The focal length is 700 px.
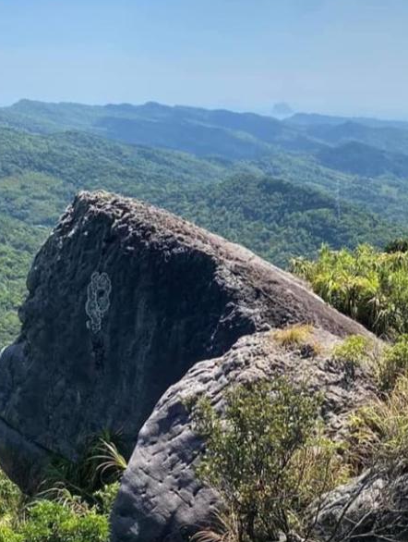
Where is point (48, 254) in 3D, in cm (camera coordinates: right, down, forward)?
(-281, -24, 1346)

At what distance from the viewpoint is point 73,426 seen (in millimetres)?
11523

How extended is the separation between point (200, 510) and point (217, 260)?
14.6ft

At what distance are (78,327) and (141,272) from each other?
177 centimetres

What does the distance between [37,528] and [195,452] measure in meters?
1.75

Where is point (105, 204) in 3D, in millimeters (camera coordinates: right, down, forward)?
(-1591, -1040, 12153)

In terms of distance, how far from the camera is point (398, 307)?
978 centimetres

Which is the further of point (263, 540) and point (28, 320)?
point (28, 320)

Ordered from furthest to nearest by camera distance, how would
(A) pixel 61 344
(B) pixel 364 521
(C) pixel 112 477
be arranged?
(A) pixel 61 344
(C) pixel 112 477
(B) pixel 364 521

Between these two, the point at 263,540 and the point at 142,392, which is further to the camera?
the point at 142,392

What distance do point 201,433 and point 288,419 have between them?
810 mm

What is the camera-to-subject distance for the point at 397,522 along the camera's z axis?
16.9ft

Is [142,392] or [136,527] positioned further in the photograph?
[142,392]

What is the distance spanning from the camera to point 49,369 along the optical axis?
12.4 metres

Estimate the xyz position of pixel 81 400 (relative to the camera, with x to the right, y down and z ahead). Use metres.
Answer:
(-1.97, 2.12, 11.47)

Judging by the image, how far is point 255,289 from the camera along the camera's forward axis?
9.65m

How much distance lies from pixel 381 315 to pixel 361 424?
3422 millimetres

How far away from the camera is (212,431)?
5.87m

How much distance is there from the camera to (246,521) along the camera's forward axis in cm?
588

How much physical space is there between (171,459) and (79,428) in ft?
15.2

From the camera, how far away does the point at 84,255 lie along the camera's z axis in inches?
483

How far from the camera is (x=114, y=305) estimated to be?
11193 millimetres

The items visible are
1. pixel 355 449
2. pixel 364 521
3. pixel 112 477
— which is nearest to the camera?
pixel 364 521
